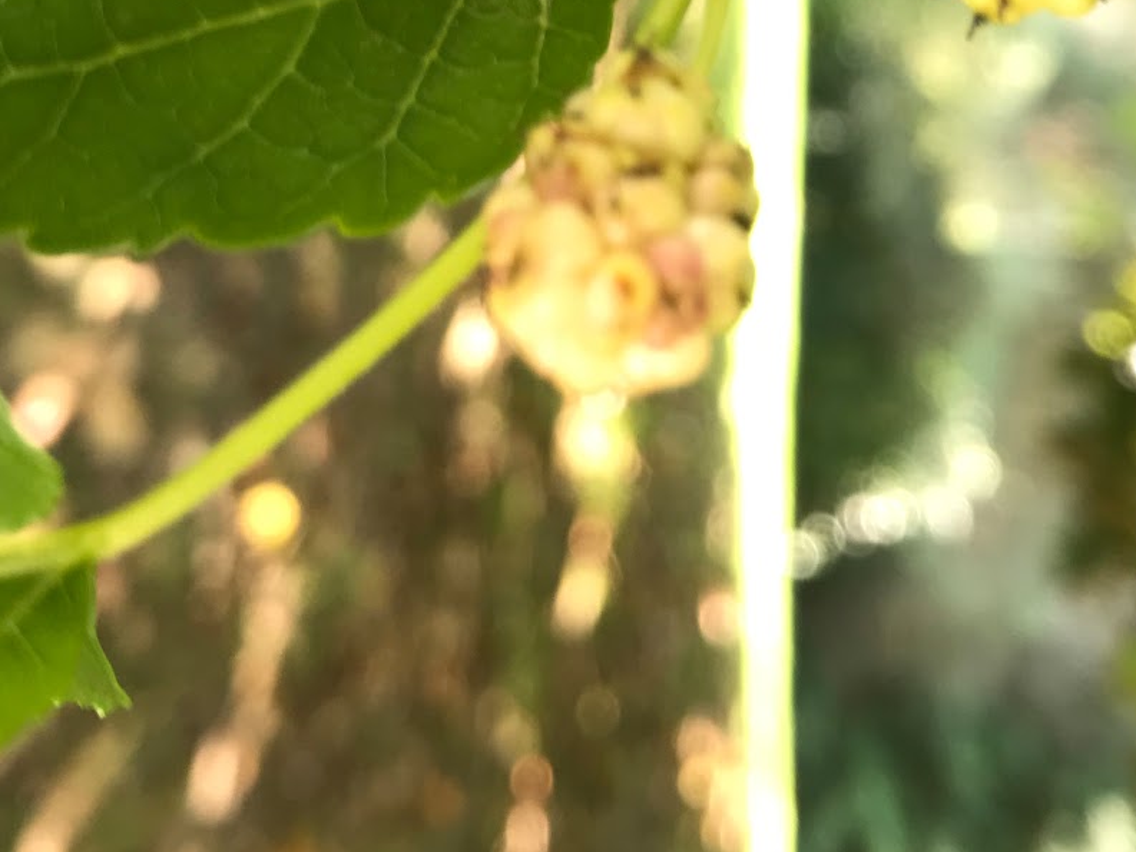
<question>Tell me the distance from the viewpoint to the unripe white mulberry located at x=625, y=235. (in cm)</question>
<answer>Estimated at 11.3cm.</answer>
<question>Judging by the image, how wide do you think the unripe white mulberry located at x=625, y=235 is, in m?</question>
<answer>Just about 0.015m.</answer>
